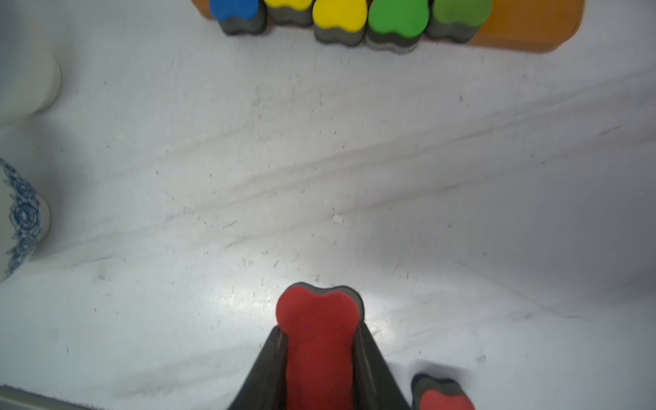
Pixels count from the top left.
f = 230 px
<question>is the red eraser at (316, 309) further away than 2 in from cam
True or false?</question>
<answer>True.</answer>
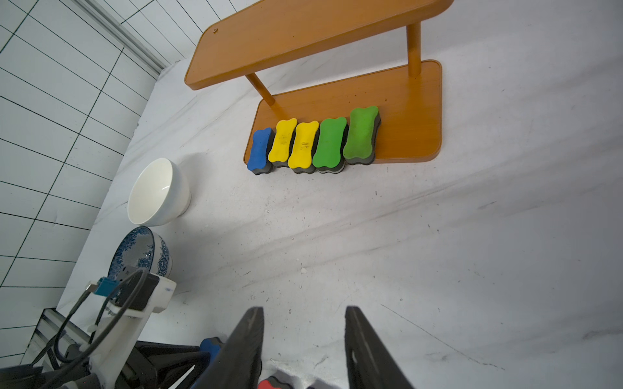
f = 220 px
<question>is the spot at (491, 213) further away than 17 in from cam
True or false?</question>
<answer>False.</answer>
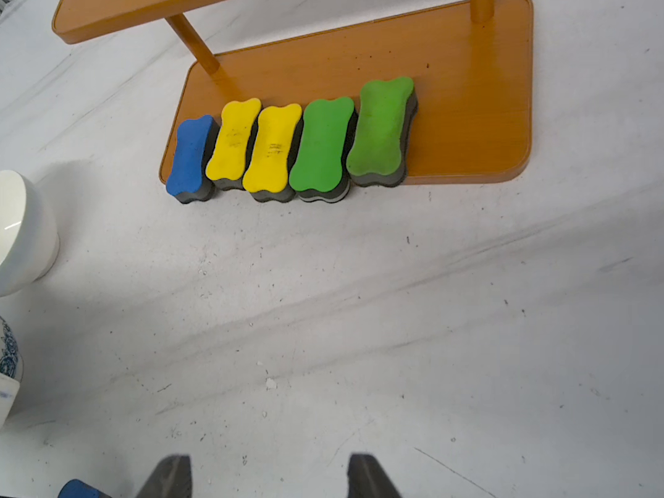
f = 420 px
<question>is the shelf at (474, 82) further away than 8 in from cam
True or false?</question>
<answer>True.</answer>
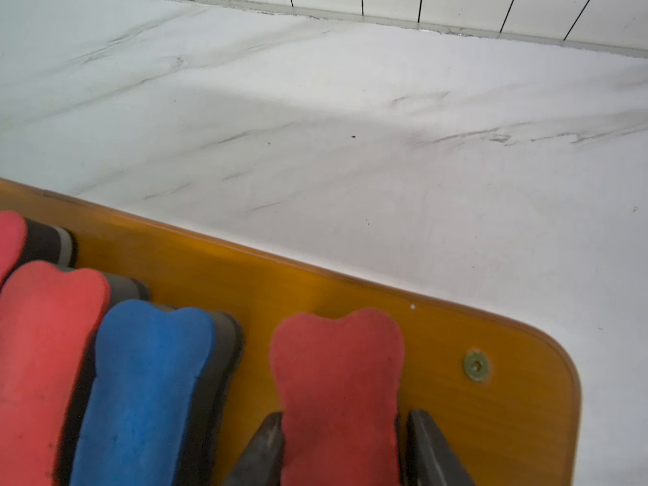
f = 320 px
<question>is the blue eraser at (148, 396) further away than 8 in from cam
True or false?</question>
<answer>False.</answer>
